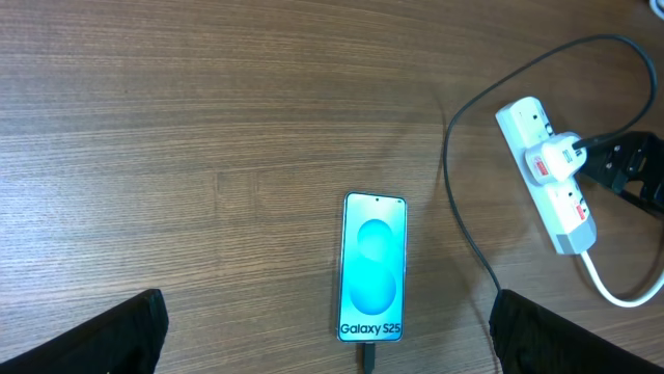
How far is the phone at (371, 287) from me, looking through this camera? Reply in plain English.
About 33.7 cm.
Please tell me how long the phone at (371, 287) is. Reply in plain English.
Best guess, 14.4 cm.
